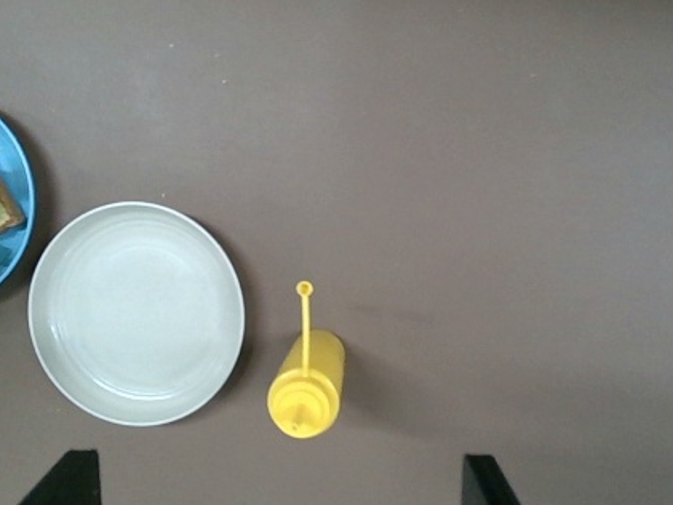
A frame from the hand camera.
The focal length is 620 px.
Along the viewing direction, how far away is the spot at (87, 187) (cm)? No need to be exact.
56 cm
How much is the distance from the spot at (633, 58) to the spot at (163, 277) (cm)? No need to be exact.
45 cm
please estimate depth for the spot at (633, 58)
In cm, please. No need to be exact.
51 cm
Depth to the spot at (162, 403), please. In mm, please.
553 mm
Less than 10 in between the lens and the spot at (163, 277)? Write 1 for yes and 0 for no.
0
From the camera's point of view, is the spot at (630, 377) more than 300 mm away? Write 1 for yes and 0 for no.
1
